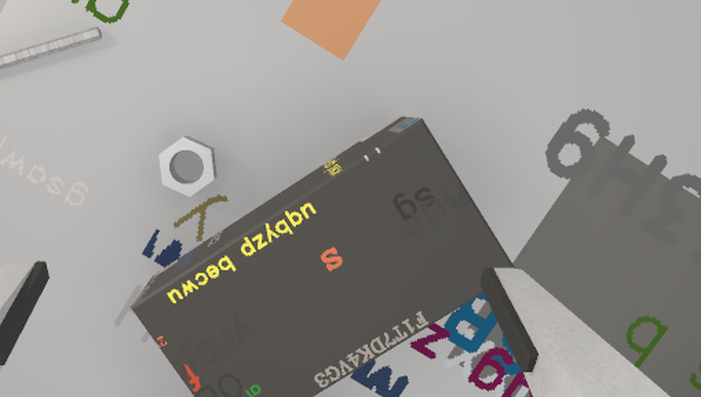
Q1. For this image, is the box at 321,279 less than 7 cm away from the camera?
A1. no

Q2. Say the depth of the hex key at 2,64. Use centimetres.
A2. 16.3 cm

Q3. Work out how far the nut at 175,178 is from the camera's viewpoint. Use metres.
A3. 0.172 m

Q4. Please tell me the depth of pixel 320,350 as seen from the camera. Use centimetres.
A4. 16.0 cm

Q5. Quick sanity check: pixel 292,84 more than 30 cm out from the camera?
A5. no

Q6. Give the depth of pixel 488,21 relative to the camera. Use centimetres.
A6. 18.3 cm

